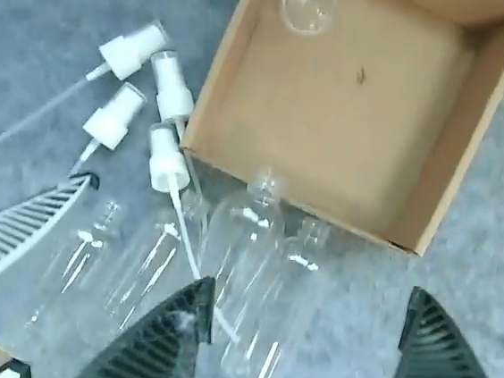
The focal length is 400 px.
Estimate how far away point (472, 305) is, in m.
0.270
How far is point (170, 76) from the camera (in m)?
0.249
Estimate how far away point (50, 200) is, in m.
0.159
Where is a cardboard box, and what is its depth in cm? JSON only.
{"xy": [362, 134], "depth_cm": 26.4}
